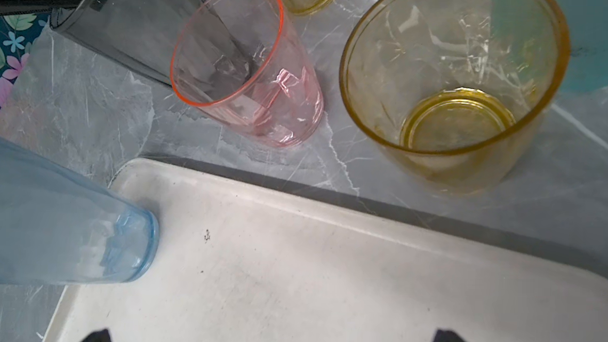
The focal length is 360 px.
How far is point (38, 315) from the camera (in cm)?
35.3
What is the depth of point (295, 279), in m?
0.23
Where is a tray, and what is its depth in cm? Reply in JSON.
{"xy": [274, 325], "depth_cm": 22.8}
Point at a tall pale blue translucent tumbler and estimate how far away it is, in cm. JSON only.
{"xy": [12, 220], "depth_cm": 20.4}
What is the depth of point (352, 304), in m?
0.21
